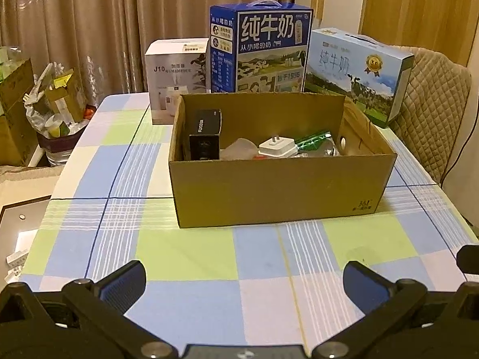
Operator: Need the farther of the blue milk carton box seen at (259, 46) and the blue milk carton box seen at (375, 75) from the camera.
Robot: the blue milk carton box seen at (375, 75)
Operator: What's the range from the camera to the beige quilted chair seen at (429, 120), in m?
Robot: 0.917 m
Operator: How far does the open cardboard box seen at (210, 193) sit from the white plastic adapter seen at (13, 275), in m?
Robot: 0.641 m
